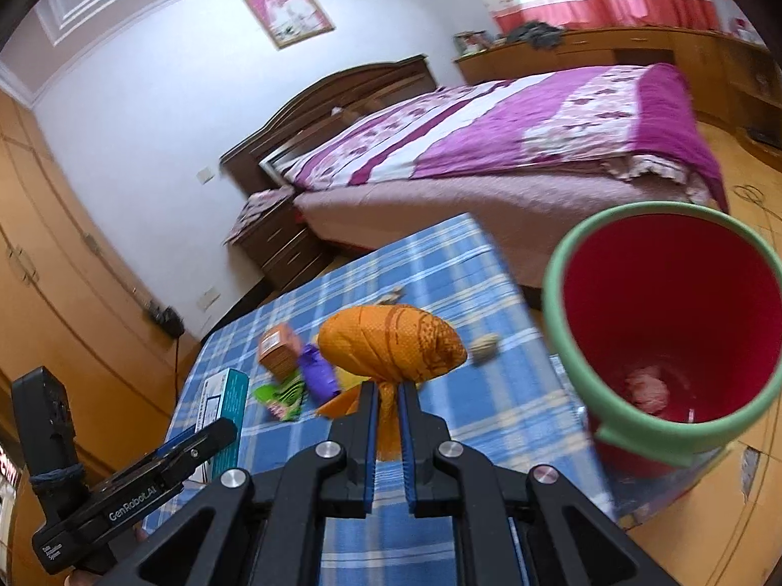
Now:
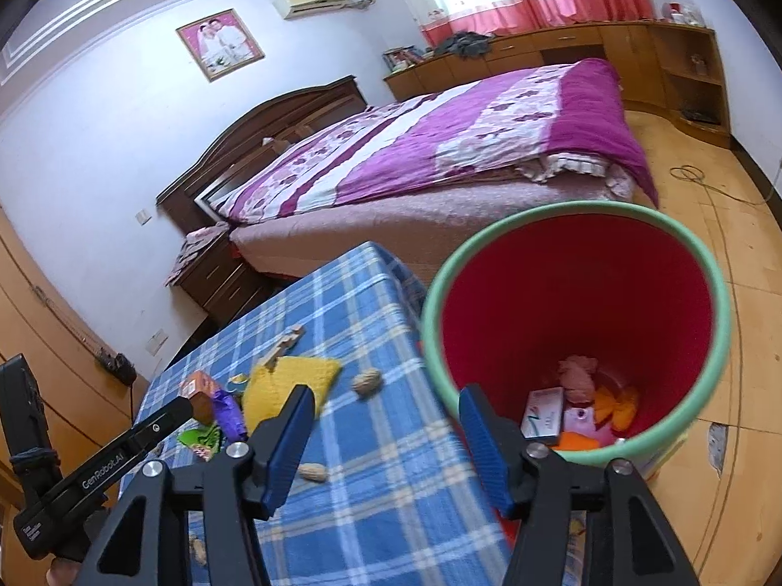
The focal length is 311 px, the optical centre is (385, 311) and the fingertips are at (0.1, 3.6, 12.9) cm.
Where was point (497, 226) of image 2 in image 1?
[606, 214]
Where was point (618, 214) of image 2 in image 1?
[709, 219]
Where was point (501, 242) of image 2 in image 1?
[608, 229]
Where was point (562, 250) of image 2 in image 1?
[657, 246]
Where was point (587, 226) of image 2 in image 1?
[681, 227]
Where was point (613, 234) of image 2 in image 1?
[702, 238]
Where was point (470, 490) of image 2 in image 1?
[590, 458]
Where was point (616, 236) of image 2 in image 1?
[705, 240]
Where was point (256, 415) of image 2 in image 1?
[354, 372]
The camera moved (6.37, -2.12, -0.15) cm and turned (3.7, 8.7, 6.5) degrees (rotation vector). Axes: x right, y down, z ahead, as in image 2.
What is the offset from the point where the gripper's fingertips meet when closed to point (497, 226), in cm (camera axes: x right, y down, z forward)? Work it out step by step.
In image 1: (606, 214)
Lens distortion: too large to triangulate
Depth ≈ 27.9 cm
Right of the camera ≈ 10.8 cm
Down from the camera ≈ -8.2 cm
Offset = (right, down, depth) − fingertips = (10.8, -8.2, 27.9) − (0.1, 3.6, 12.9) = (10.7, -11.8, 15.0) cm
Would the fingertips close on that exact spot? no
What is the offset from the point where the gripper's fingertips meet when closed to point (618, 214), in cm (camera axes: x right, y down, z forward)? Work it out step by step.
In image 1: (709, 219)
Lens distortion: too large to triangulate
Depth ≈ 21.5 cm
Right of the camera ≈ 21.4 cm
Down from the camera ≈ -9.0 cm
Offset = (right, down, depth) − fingertips = (21.4, -9.0, 21.5) − (0.1, 3.6, 12.9) = (21.3, -12.6, 8.6) cm
Would the fingertips close on that exact spot? no
